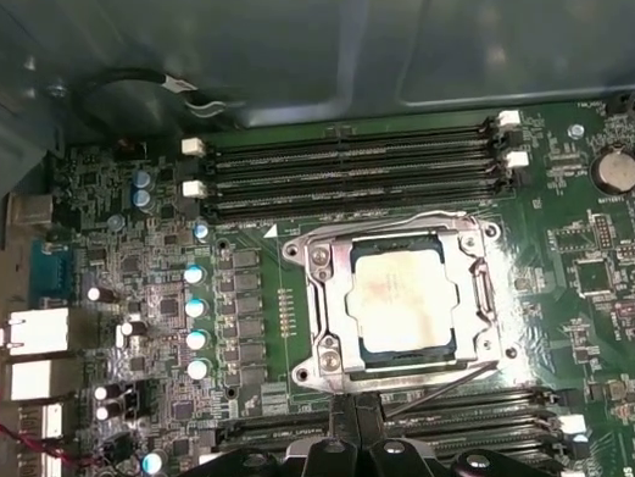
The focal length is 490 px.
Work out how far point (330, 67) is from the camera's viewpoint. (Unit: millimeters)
197 millimeters
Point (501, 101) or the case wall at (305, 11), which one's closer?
The case wall at (305, 11)
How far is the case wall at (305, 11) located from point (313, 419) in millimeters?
164 millimeters
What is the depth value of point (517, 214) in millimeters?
231 millimeters
